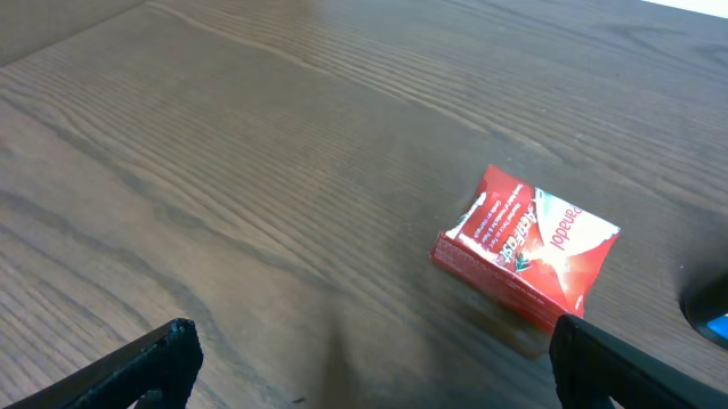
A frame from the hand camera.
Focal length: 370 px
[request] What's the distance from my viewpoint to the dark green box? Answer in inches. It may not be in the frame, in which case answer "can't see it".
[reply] can't see it
